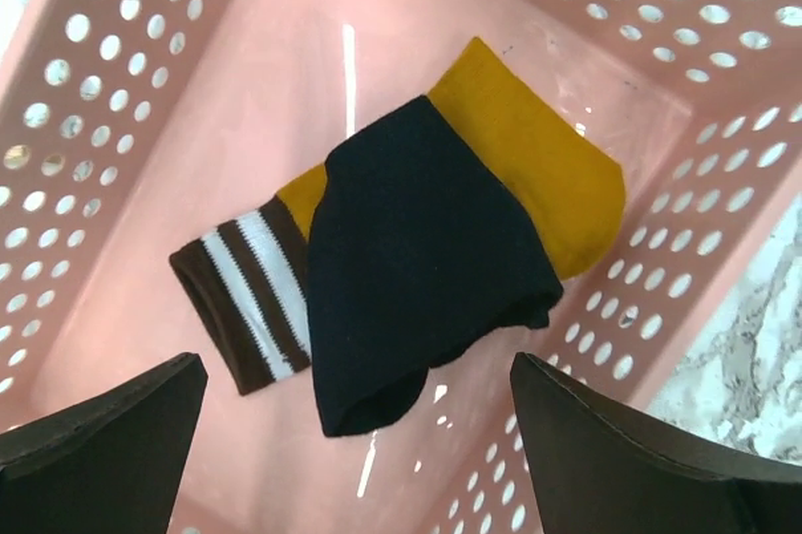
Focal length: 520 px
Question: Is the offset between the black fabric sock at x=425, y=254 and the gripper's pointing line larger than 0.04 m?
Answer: no

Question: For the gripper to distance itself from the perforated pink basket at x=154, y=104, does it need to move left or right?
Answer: right

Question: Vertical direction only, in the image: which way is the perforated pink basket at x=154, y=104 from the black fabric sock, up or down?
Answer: up

